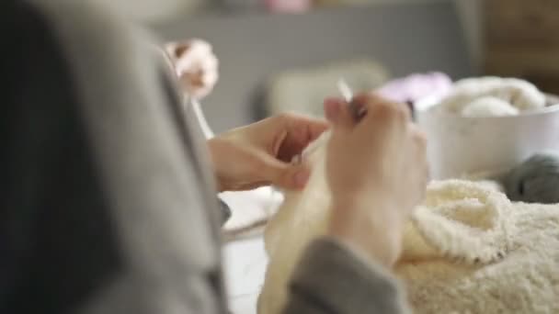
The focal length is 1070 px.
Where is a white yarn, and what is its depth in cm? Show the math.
Location: (492, 96)
Endpoints: (440, 101), (544, 95)
Size in pixels = sqrt((544 - 440)^2 + (101 - 95)^2) = 104 px
Physical size: about 11.1 cm
Depth = focal length * physical size / size in pixels = 1070 * 11.1 / 104 = 114.2 cm
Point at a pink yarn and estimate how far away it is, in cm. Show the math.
Location: (416, 87)
Endpoints: (376, 92), (451, 82)
Size in pixels = sqrt((451 - 376)^2 + (92 - 82)^2) = 76 px
Physical size: about 11.7 cm
Depth = focal length * physical size / size in pixels = 1070 * 11.7 / 76 = 164.7 cm
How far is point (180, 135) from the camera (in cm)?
67.6
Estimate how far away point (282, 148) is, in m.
1.02
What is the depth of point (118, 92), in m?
0.65
